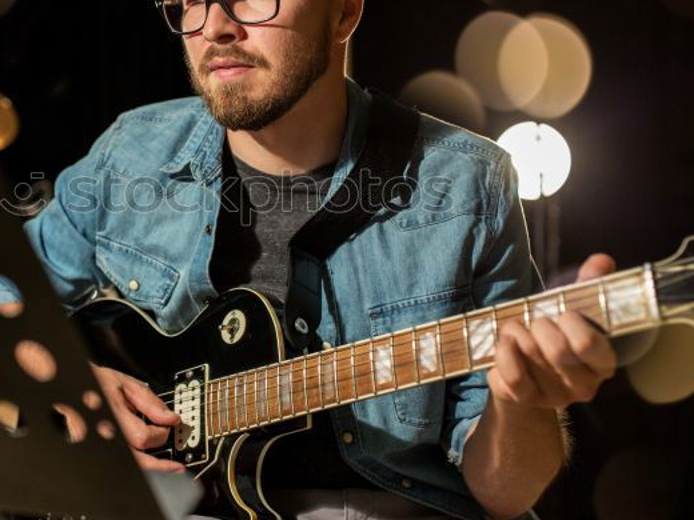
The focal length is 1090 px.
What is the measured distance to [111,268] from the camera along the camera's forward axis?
5.91ft

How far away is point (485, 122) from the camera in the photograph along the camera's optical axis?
12.8ft

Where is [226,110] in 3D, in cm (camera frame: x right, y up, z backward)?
(-19, 24, -174)

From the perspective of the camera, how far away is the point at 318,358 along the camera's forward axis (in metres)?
1.50

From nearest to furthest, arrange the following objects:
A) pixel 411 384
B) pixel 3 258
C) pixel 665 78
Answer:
pixel 3 258 → pixel 411 384 → pixel 665 78

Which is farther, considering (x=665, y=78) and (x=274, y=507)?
(x=665, y=78)

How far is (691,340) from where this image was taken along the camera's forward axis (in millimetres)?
3841

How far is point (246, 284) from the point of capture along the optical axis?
1.70m

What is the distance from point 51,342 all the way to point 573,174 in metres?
3.16

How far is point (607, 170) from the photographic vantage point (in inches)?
153

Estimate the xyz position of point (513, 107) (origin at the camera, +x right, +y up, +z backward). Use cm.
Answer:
(58, 54, -389)

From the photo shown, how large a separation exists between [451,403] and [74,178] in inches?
29.6

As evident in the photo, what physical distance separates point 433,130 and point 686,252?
0.59 metres

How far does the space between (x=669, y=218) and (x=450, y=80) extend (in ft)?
2.89

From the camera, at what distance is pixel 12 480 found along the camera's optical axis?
1.01 metres

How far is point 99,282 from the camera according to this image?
1.86m

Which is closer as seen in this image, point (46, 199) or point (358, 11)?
point (358, 11)

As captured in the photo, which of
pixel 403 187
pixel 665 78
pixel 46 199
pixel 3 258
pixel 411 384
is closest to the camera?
pixel 3 258

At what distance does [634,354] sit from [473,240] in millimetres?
2351

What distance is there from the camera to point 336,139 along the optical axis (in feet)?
5.88

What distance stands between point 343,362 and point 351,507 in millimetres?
232

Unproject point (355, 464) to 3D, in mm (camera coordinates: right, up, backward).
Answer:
(10, -289, -1574)

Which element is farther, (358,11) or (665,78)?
(665,78)
